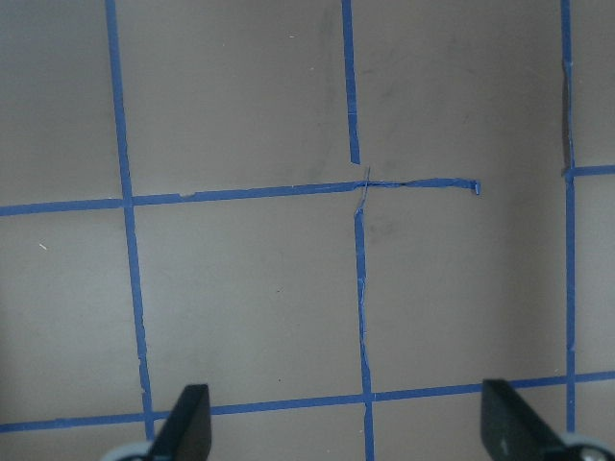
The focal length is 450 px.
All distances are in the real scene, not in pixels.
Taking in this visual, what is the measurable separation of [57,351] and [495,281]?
492 mm

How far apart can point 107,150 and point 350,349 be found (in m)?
0.340

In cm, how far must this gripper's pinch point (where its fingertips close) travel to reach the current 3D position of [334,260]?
33.3

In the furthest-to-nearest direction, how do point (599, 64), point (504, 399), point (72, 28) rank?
point (599, 64) > point (72, 28) > point (504, 399)

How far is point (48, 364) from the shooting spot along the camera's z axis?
48.7cm

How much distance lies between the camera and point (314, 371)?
1.654 ft

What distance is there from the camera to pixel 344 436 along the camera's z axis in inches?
20.24

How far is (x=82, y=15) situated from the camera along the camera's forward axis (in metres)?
0.452

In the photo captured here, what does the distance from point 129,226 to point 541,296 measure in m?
0.465

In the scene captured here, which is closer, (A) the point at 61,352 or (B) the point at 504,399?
(B) the point at 504,399

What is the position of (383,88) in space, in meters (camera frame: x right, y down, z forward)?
(0.080, -0.152, 0.475)

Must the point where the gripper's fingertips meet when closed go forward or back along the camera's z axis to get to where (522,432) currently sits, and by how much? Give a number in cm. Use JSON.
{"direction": "back", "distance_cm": 4.3}

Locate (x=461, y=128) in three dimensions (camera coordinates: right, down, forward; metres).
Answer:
(0.166, -0.112, 0.484)

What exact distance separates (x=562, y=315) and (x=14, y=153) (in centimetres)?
62.6

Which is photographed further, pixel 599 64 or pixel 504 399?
pixel 599 64

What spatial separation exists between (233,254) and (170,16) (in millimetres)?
255

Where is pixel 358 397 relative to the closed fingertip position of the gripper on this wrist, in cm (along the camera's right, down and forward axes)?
(4.5, 13.1, 35.0)

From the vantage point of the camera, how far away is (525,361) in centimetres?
51.6

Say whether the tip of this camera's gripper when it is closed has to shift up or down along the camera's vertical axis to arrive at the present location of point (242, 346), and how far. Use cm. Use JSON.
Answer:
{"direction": "down", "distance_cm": 7.0}

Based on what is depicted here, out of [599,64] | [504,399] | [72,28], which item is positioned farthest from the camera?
[599,64]

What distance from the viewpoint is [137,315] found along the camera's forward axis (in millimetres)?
487

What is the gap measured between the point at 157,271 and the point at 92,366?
0.129 meters

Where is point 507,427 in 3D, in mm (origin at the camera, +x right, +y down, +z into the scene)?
(56, 55, 126)

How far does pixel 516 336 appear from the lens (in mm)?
512

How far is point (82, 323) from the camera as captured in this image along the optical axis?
19.08 inches

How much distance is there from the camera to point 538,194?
1.628ft

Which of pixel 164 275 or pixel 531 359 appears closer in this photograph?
pixel 164 275
